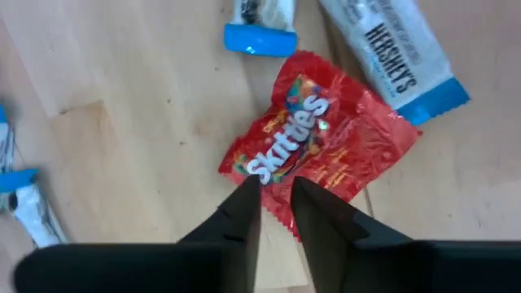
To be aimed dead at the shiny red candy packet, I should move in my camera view up.
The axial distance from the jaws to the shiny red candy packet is 1.1 cm.
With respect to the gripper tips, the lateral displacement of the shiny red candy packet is 2.0 cm to the right.
